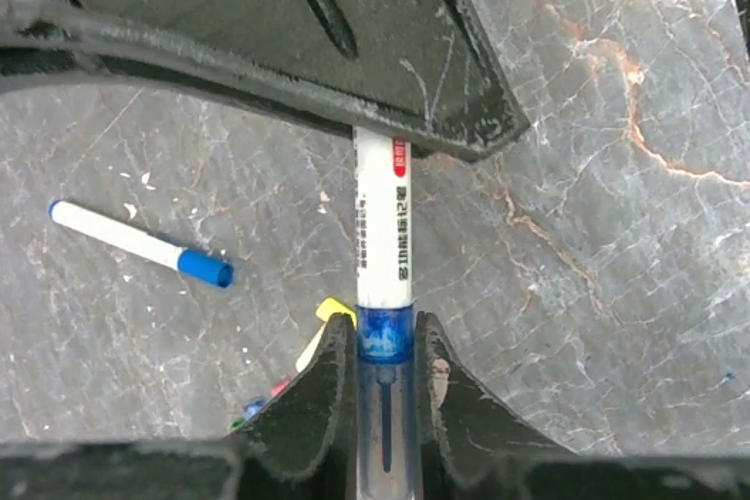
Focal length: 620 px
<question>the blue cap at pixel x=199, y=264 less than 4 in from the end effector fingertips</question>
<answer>No.</answer>
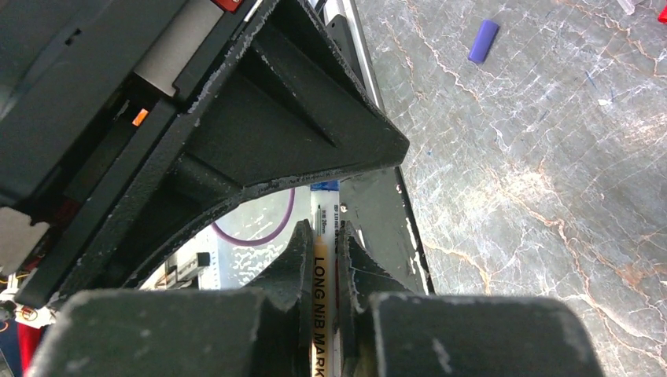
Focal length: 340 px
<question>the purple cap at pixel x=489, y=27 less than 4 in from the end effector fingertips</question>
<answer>No.</answer>
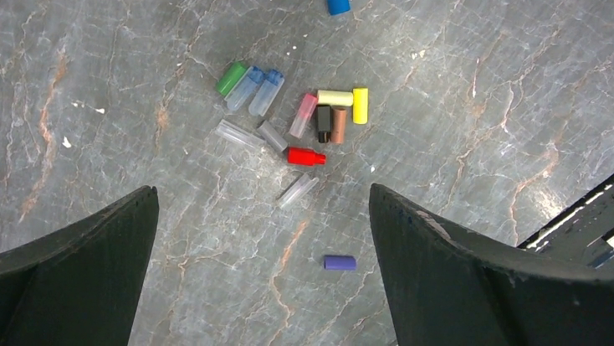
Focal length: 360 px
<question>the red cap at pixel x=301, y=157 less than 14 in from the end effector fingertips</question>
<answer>Yes.</answer>
